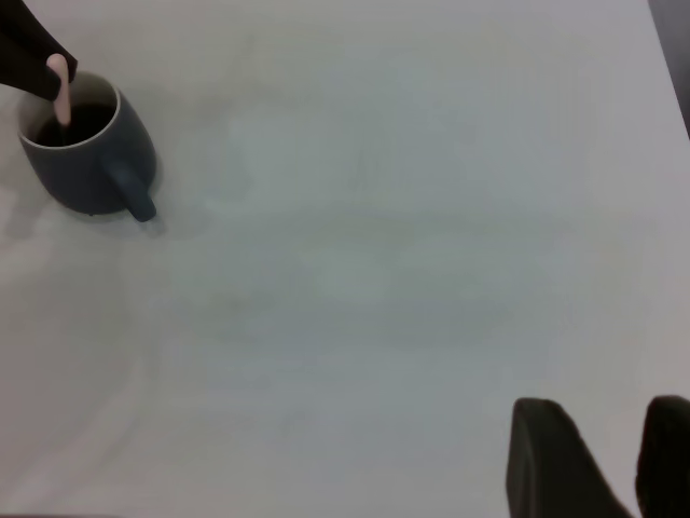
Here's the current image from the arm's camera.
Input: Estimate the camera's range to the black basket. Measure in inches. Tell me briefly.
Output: This photo doesn't show any black basket.
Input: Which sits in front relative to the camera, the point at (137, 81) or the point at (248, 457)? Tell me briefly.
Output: The point at (248, 457) is closest.
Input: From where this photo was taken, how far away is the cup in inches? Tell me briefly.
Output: 20.1 in, roughly.
